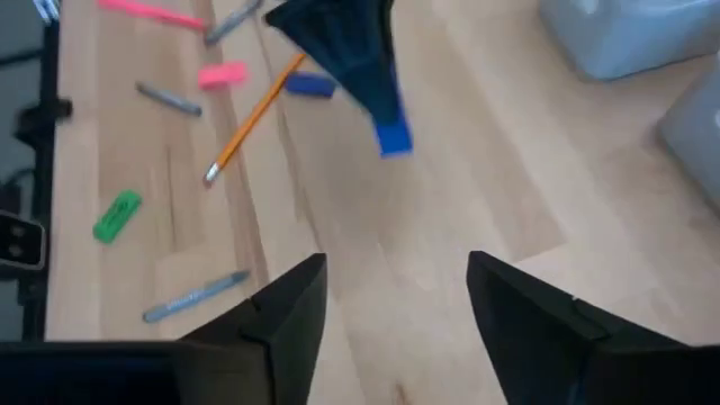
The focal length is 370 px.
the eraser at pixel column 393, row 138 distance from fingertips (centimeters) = 10.6
